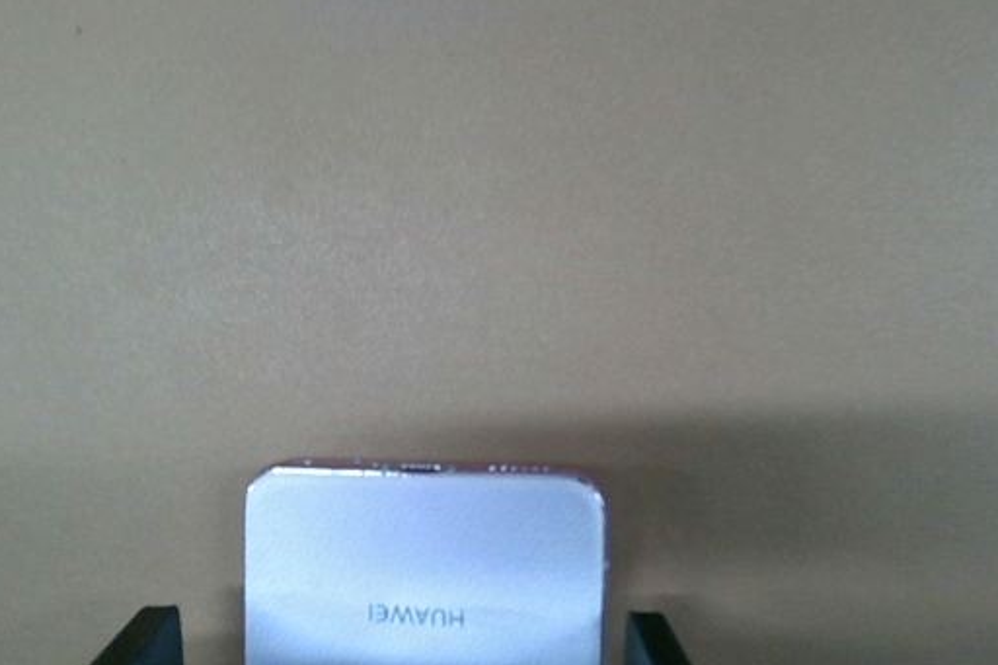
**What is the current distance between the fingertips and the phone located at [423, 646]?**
I estimate 18 millimetres.

